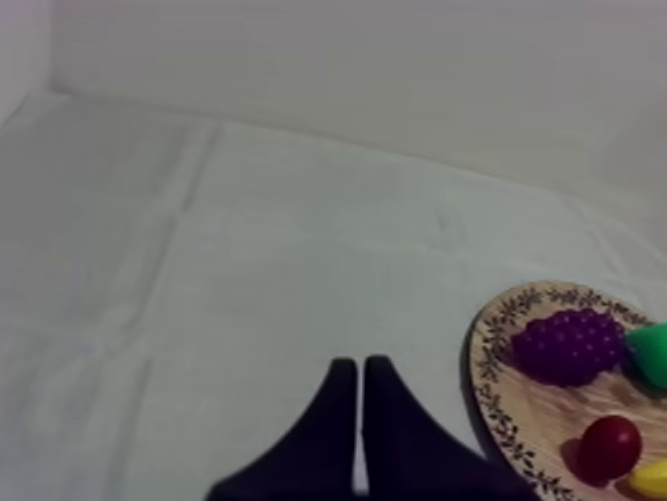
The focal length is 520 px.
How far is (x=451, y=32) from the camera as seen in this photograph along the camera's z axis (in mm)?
613

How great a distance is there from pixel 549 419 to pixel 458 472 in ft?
1.14

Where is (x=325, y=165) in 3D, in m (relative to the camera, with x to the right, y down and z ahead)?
(-0.010, -0.102, 0.616)

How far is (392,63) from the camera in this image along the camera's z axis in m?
0.63

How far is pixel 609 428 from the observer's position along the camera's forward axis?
1.031ft

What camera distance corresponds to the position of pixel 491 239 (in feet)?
1.87

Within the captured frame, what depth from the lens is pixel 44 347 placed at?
312 mm

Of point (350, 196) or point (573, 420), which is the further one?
point (350, 196)

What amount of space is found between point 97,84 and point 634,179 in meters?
0.82

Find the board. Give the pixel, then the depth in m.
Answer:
[503, 401], 0.366 m

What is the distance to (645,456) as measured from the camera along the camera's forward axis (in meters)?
0.35

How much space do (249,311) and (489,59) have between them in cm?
46.9

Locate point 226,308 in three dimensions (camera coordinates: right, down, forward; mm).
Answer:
(-82, 45, 392)

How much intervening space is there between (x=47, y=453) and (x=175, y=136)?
426mm

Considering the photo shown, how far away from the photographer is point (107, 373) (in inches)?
12.20

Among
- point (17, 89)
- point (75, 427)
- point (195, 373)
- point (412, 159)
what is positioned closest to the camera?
point (75, 427)

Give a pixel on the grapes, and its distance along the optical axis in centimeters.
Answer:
(566, 345), 37.9 centimeters

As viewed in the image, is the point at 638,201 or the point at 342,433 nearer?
the point at 342,433

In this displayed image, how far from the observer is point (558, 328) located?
39.0 centimetres
